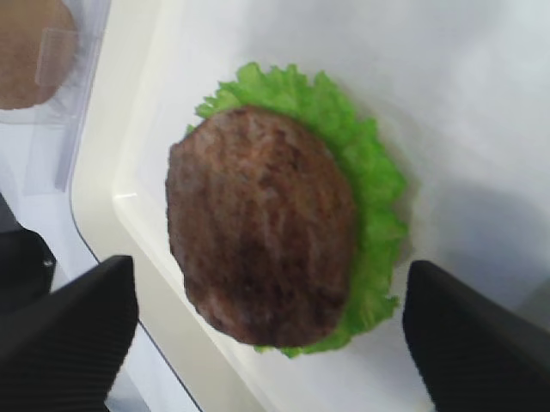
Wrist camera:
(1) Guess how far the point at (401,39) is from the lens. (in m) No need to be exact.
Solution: ~0.15m.
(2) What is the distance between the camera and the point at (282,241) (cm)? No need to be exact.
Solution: ~14cm.
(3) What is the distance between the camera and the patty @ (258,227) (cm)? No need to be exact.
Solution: ~14cm.
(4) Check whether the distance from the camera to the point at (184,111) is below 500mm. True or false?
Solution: True.
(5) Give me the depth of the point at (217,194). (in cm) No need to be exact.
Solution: ~15cm.
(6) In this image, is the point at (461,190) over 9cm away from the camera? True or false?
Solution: True.
